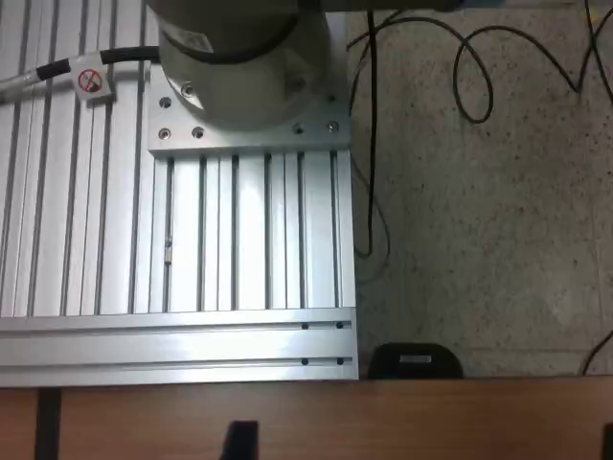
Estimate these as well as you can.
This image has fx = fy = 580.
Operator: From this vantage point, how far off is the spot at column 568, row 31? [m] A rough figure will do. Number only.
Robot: 1.4
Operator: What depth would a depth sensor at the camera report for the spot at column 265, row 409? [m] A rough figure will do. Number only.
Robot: 0.5
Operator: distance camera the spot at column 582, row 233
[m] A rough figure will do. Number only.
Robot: 1.3
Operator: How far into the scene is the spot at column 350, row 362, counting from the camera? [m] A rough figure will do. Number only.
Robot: 0.5
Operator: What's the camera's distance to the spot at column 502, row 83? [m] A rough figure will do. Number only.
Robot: 1.4
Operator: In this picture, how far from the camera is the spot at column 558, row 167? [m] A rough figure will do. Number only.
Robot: 1.3
